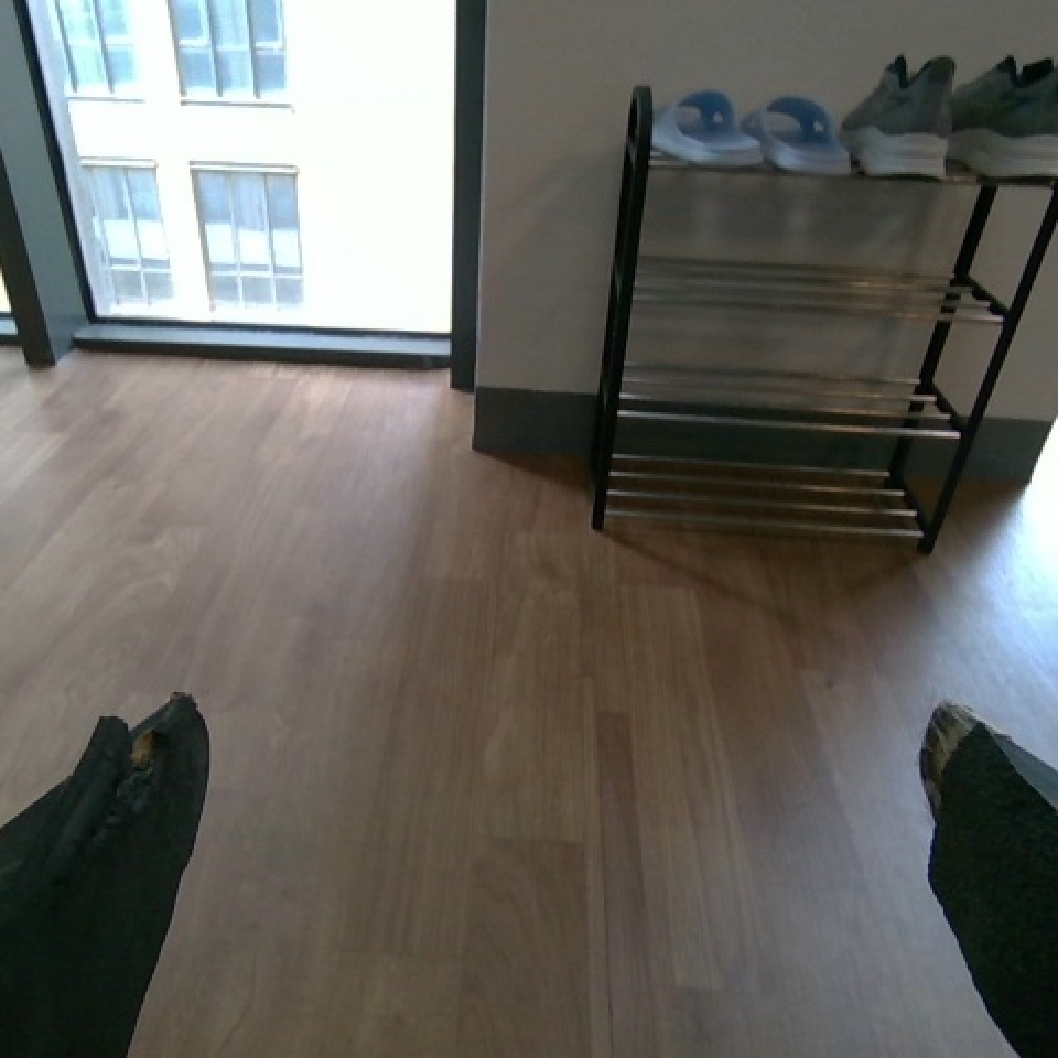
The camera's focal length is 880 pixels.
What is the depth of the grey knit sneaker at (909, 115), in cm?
94.2
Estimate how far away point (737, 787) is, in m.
0.821
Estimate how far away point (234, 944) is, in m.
0.688
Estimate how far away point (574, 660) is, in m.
0.971
